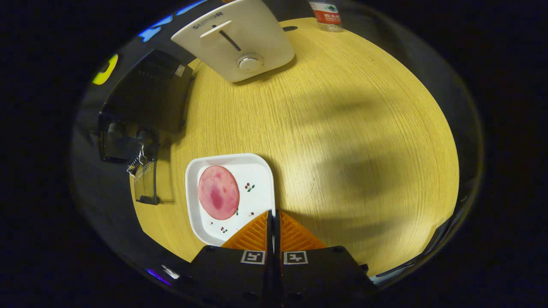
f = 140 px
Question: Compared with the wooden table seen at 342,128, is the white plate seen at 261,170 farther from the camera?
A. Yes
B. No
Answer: A

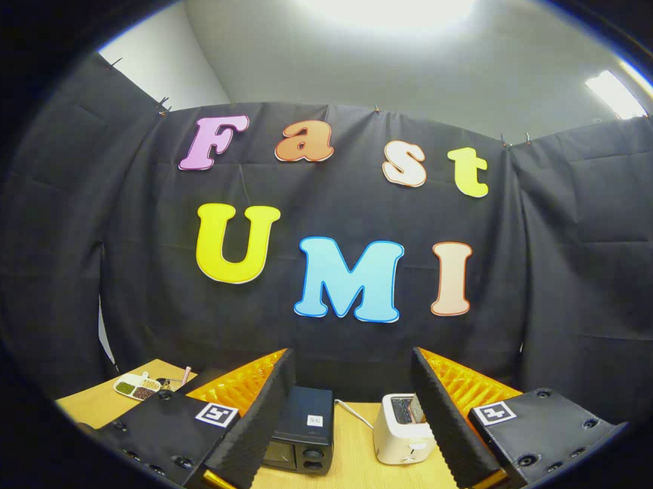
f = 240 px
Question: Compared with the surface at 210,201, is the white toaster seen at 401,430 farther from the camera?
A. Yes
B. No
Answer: B

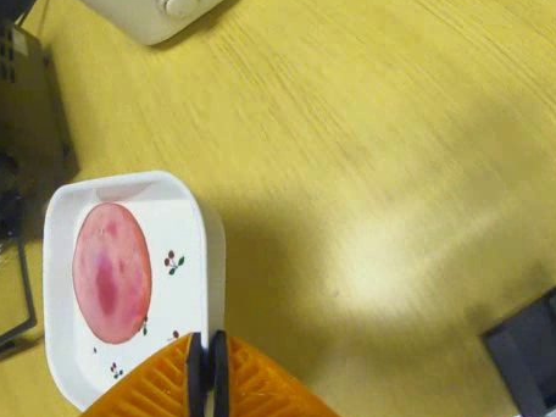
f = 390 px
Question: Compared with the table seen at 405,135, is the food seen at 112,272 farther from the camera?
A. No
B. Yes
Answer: A

